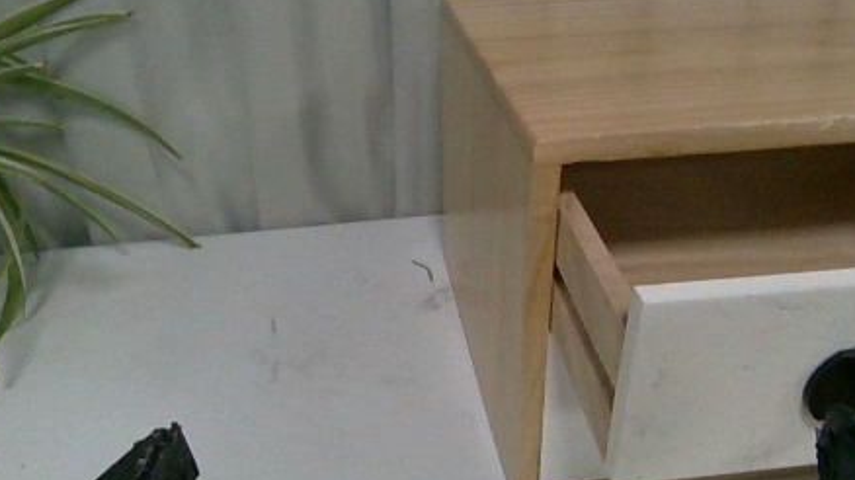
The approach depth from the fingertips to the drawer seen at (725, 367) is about eleven centimetres.
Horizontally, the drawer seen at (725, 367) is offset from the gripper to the right.
